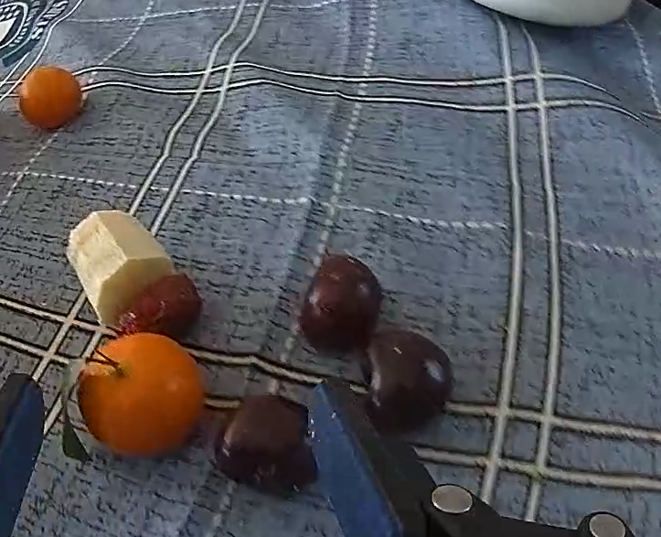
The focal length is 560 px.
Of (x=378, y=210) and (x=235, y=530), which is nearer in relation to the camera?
(x=235, y=530)

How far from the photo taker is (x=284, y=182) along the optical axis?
0.222m

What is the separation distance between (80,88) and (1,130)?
0.191 feet

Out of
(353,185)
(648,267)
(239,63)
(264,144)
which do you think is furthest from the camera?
(239,63)

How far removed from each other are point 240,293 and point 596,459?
130mm

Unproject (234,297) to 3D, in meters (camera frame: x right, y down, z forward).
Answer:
(-0.033, 0.010, 0.191)

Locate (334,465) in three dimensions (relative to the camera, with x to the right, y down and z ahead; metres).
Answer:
(0.002, 0.037, 0.103)

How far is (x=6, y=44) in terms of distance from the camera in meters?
0.344

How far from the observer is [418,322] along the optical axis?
0.181 m

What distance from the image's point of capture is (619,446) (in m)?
0.149

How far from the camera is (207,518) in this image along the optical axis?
0.145 metres

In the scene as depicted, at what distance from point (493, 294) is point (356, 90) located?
124 mm

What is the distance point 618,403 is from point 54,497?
176mm

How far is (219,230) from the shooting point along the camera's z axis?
0.699 ft

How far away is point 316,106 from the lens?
9.71 inches

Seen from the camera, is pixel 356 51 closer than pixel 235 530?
No

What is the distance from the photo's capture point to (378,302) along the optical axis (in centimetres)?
16.9
